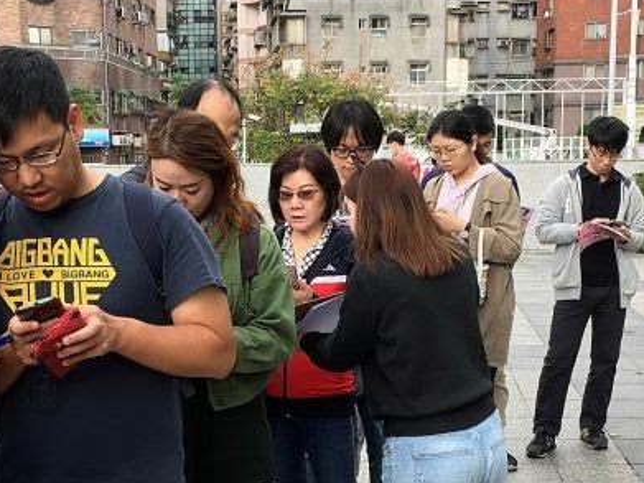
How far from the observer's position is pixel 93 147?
40.5 metres

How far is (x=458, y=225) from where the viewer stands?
3.46 meters

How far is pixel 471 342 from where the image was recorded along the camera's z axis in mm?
2852

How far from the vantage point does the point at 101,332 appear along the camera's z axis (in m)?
1.89

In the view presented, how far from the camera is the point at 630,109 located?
2546cm

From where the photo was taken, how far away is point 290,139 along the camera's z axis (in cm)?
2766

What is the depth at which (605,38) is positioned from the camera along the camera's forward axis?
178 feet

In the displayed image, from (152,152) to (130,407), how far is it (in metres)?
0.87

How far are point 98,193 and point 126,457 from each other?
59 centimetres

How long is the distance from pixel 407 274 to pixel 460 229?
0.79m

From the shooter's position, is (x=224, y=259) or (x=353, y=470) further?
(x=353, y=470)

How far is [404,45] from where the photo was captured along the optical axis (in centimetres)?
5439

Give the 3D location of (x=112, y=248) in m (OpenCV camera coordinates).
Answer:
(-0.46, 0.01, 2.10)

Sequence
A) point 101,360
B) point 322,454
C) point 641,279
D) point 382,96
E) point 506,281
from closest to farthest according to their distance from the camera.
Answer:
point 101,360, point 322,454, point 506,281, point 641,279, point 382,96

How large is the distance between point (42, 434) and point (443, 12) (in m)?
54.8

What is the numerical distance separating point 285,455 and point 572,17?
2137 inches

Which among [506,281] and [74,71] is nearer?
[506,281]

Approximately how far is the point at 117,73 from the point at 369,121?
4408cm

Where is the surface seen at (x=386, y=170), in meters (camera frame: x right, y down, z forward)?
(0.19, -0.21, 2.94)

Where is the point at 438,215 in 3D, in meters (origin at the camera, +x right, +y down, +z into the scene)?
(0.38, -0.09, 3.19)

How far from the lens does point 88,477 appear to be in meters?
2.05

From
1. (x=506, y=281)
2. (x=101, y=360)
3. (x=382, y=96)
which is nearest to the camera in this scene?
(x=101, y=360)

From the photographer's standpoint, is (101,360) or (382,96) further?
(382,96)
